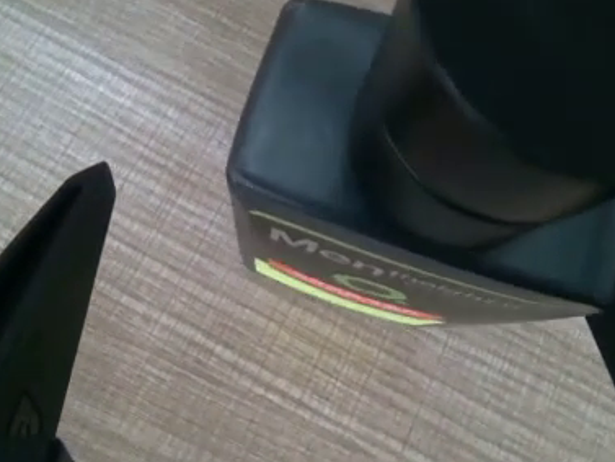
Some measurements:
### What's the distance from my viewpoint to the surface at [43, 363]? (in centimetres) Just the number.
8.2

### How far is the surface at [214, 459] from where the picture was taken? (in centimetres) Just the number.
16.3

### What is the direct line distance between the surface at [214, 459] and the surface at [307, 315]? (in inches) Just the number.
2.0

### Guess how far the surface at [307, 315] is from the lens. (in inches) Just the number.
6.8

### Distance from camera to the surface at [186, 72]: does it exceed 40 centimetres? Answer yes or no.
No

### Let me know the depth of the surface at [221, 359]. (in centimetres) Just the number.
16.8

